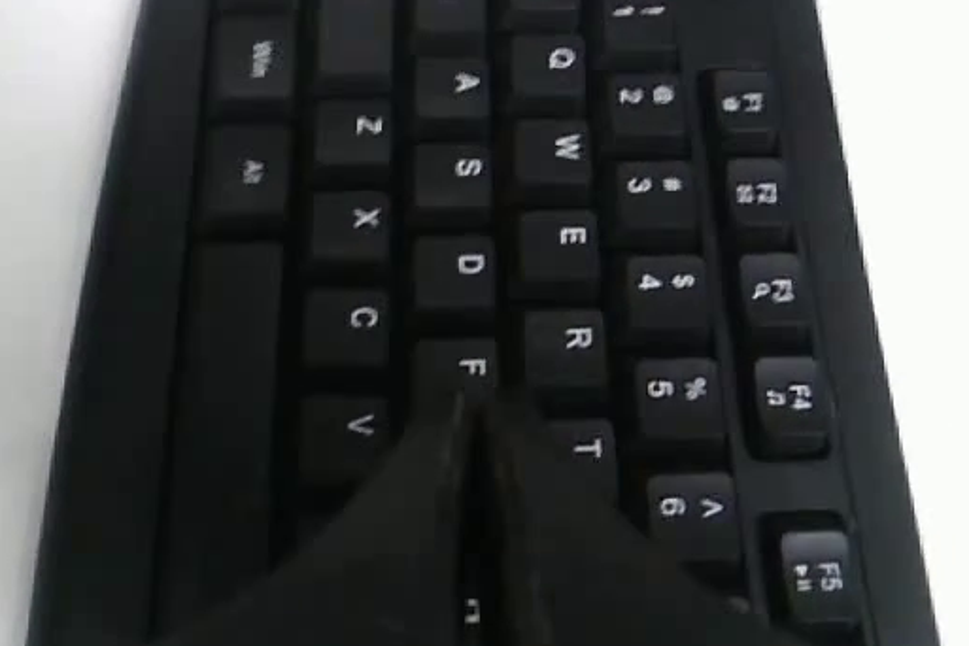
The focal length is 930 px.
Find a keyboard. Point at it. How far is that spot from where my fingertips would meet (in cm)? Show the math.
Where the fingertips would meet: pixel (476, 503), depth ≈ 12.0 cm
Keyboard: pixel (437, 153), depth ≈ 17.6 cm
Ahead = object depth − fingertip depth = 17.6 − 12.0 = 5.6 cm
Right of the fingertips ≈ -0.7 cm
Down from the fingertips ≈ -5.0 cm
Distance = √(ahead² + right² + down²) = √(5.6² + (-0.7)² + (-5.0)²) = 7.5 cm
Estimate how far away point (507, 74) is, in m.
0.184
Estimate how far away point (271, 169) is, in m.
0.174
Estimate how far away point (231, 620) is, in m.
0.064
